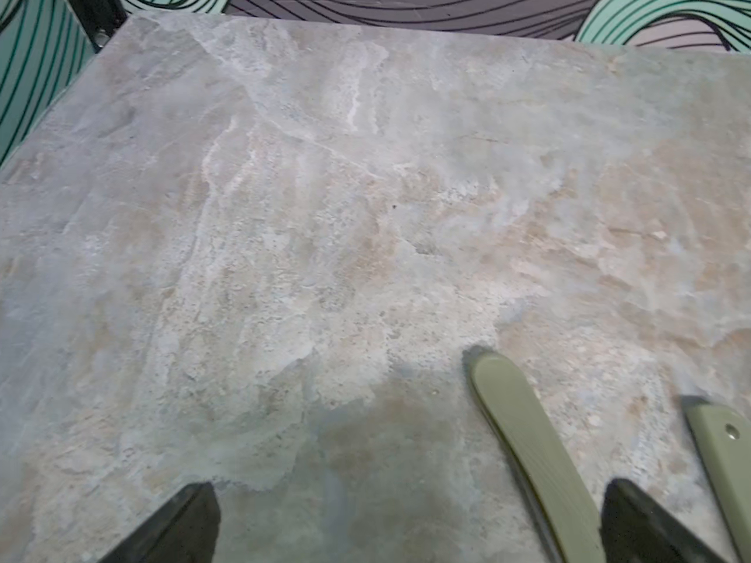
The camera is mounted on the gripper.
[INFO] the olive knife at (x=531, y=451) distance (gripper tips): 0.076m.
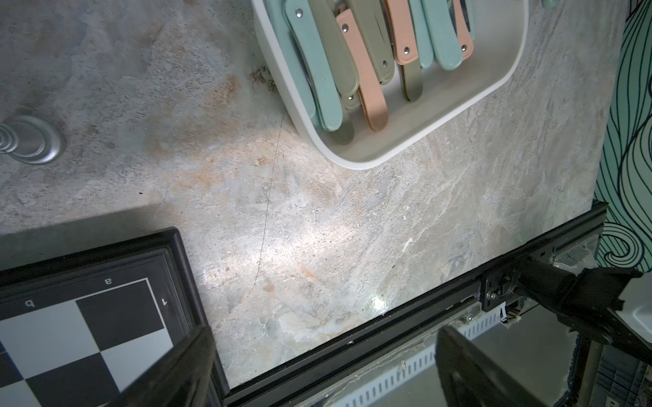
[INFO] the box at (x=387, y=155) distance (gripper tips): 0.137m.
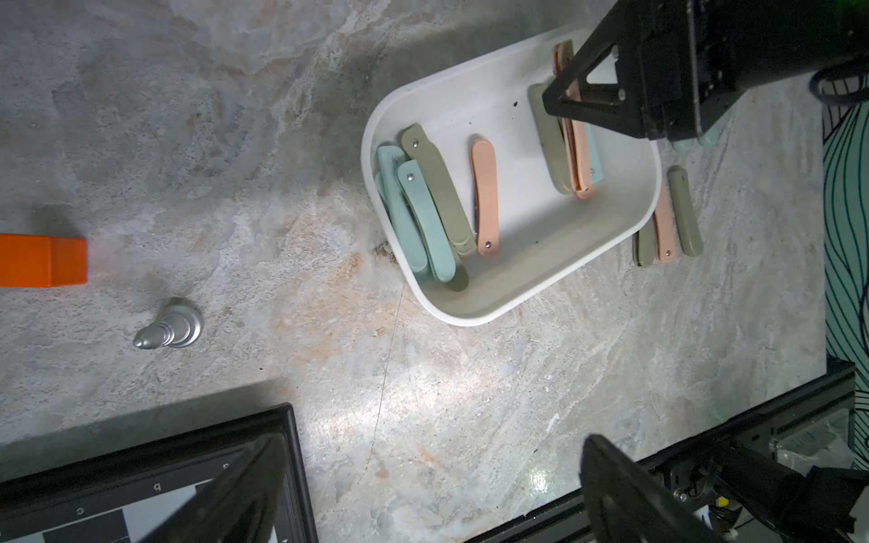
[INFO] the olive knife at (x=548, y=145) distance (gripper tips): 0.284m.
